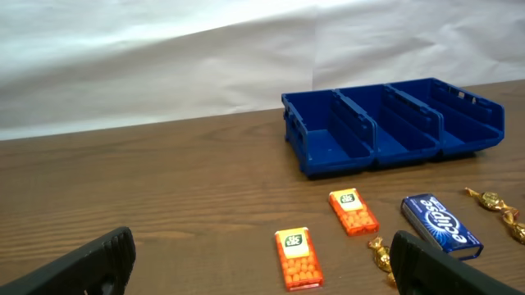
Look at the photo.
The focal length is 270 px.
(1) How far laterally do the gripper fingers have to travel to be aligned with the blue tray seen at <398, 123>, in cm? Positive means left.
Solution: -22.0
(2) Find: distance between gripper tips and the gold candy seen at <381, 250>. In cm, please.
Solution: 23.2
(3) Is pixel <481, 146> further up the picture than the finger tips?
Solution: yes
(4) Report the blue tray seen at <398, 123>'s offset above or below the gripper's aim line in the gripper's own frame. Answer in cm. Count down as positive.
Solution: 9.2
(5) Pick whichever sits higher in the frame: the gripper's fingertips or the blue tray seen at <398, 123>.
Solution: the blue tray seen at <398, 123>
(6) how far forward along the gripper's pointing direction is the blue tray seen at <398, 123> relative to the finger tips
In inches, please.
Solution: 14.6
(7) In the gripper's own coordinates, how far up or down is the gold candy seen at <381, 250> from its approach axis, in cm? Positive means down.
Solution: 14.4
